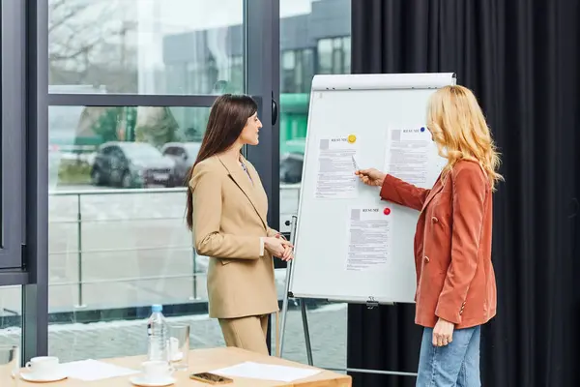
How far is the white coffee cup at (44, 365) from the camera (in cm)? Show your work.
Endpoints: (26, 368), (59, 364)
Physical span ≈ 8.8 cm
Span in the image = sqrt((59 - 26)^2 + (368 - 364)^2) = 33 px
Focal length ≈ 1370 px
Depth = focal length * physical span / span in the image = 1370 * 8.8 / 33 = 365.3 cm
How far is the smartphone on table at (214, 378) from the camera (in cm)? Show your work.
Endpoints: (193, 373), (231, 382)
Physical span ≈ 10.4 cm
Span in the image = sqrt((231 - 193)^2 + (382 - 373)^2) = 39 px
Depth = focal length * physical span / span in the image = 1370 * 10.4 / 39 = 365.3 cm
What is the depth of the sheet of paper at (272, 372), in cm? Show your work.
Endpoints: (210, 372), (321, 371)
Physical span ≈ 31.0 cm
Span in the image = sqrt((321 - 210)^2 + (372 - 371)^2) = 111 px
Depth = focal length * physical span / span in the image = 1370 * 31.0 / 111 = 382.6 cm
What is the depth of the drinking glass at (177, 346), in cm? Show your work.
Endpoints: (178, 323), (178, 369)
Physical span ≈ 12.8 cm
Span in the image = 369 - 323 = 46 px
Depth = focal length * physical span / span in the image = 1370 * 12.8 / 46 = 381.2 cm
